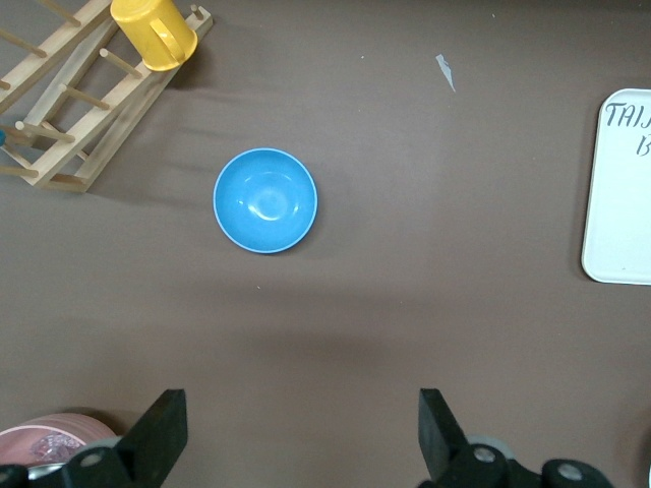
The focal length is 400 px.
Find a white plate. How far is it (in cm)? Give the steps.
Pixel: (617, 226)
Opposite edges: (616, 92), (616, 282)
Size in the image = 282 − 92 = 190 px
True size ≈ 26.3 cm
Depth = focal length × true size / size in the image = 400 × 26.3 / 190 = 55.4 cm
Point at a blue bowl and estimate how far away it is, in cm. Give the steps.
Pixel: (265, 190)
Opposite edges: (265, 148), (265, 252)
Size in the image = 252 − 148 = 104 px
True size ≈ 13.6 cm
Depth = focal length × true size / size in the image = 400 × 13.6 / 104 = 52.3 cm
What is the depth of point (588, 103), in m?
0.539
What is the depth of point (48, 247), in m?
0.571
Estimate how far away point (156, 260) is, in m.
0.570
